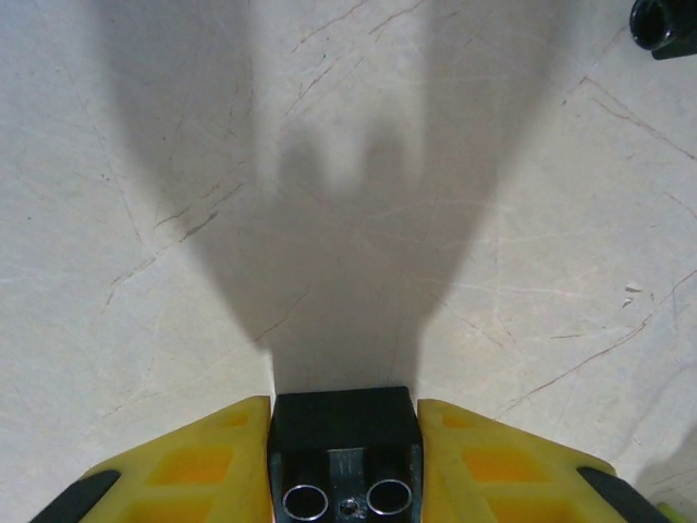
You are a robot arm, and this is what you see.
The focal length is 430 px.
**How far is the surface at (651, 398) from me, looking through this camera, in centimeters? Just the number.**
10.7

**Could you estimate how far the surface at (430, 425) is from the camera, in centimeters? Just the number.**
8.0

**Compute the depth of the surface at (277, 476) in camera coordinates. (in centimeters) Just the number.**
7.9

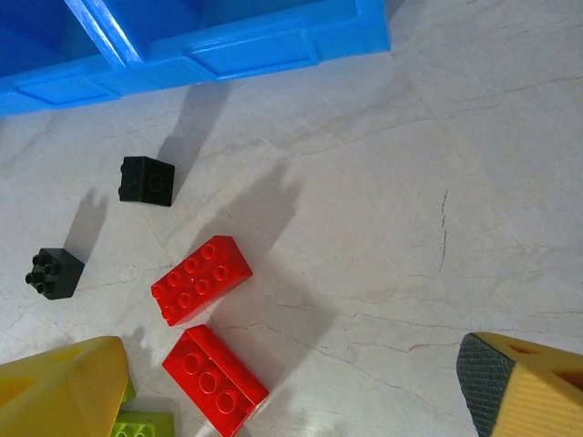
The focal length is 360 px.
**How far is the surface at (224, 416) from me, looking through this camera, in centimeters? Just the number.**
21.3

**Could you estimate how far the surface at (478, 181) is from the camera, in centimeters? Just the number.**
19.3

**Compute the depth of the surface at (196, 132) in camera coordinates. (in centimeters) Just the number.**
26.5

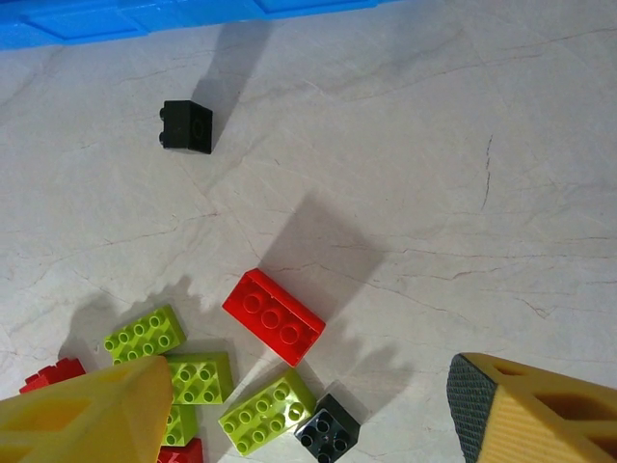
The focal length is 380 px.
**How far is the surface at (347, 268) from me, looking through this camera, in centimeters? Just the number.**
25.9

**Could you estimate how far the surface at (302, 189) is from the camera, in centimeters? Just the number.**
26.2

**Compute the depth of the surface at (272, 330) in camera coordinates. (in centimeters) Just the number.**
25.3

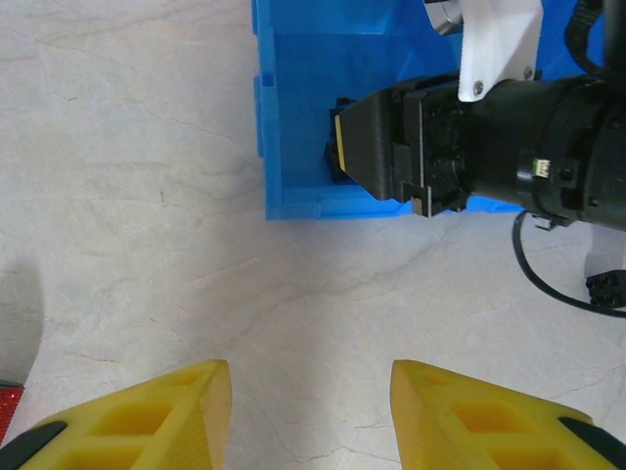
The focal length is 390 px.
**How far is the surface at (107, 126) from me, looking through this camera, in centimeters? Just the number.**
35.5

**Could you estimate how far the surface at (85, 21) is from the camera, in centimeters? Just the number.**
39.4

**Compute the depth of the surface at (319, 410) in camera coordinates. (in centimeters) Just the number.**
29.2

